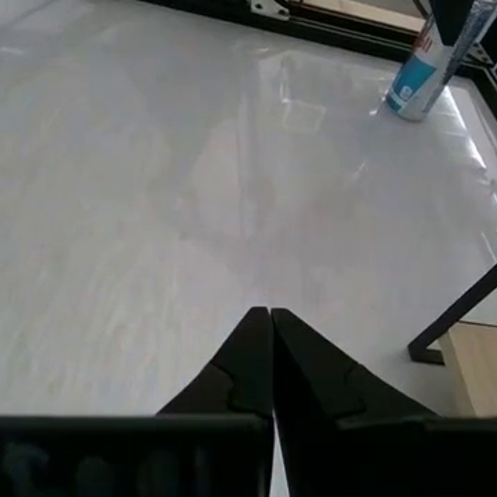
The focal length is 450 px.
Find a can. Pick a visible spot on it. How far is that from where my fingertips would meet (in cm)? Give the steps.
Where the fingertips would meet: at (271, 327), depth ≈ 10.9 cm
Can: at (430, 68), depth ≈ 46.8 cm
Forward = object depth - fingertip depth = 46.8 - 10.9 = 35.9 cm
Right of the fingertips ≈ 20.2 cm
Down from the fingertips ≈ -21.1 cm
Straight-line distance = √(forward² + right² + down²) = √(35.9² + 20.2² + (-21.1)²) = 46.3 cm
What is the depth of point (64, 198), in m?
0.334
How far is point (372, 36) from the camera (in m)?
0.597
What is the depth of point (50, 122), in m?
0.381
